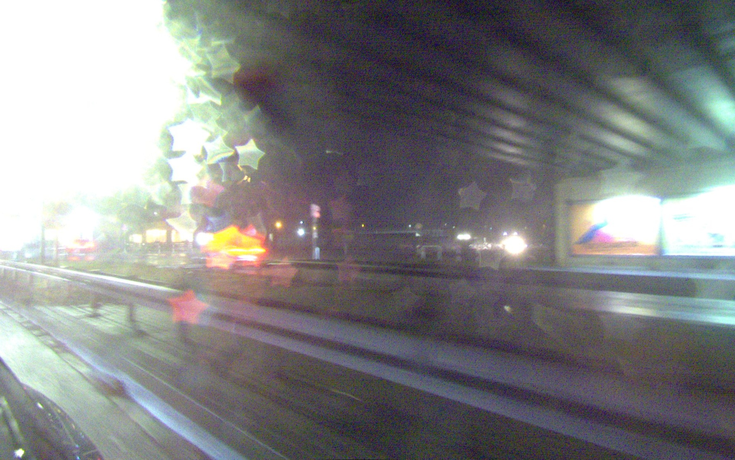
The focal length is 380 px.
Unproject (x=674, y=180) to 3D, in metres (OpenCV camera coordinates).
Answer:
(14.25, -2.11, 17.40)

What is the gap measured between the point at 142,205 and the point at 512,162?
51049 millimetres

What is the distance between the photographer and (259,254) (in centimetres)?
1781

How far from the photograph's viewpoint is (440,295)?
423 inches

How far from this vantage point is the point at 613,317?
18.7m

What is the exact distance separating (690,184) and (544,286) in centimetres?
1515

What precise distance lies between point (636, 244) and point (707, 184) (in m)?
3.60

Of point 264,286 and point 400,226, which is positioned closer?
point 264,286

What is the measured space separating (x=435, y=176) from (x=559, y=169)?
36.5ft

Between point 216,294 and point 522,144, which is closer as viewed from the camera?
point 216,294

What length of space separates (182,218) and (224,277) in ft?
133

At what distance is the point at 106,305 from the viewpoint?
8.06 m

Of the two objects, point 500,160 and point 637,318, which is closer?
point 500,160

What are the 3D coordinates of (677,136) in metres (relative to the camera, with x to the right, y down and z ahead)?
(12.71, -3.62, 15.39)

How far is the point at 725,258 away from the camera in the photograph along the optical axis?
52.9ft

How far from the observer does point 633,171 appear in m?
18.7

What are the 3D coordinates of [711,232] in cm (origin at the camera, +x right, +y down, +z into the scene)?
(1508, 15, 1648)

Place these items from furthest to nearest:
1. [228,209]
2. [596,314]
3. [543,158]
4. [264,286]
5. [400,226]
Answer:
[228,209], [400,226], [596,314], [543,158], [264,286]

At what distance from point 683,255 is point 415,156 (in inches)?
688

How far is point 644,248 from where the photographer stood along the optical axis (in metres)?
18.1

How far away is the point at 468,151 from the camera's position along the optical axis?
15102 millimetres

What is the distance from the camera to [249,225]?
52.9m

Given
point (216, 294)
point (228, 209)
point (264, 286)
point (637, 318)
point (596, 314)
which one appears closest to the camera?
point (216, 294)
